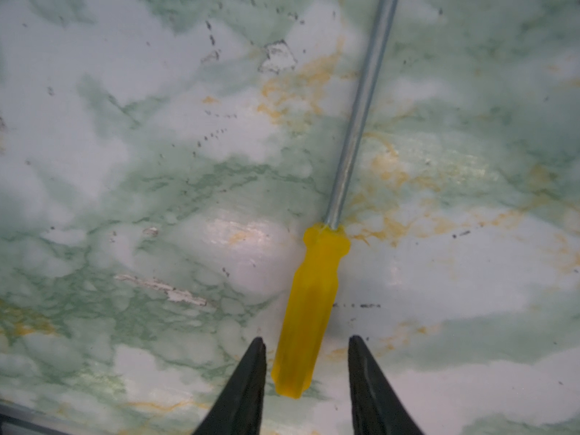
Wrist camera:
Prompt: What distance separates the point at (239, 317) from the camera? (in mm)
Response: About 117 mm.

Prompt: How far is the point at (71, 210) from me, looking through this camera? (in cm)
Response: The point at (71, 210) sits about 11.4 cm away.

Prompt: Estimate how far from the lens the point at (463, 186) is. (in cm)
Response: 8.6 cm from the camera.

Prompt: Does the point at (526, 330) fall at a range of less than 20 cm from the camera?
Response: yes

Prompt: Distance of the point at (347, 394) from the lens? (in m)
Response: It's roughly 0.121 m from the lens.

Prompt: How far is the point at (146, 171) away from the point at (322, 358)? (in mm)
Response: It comes to 110 mm.

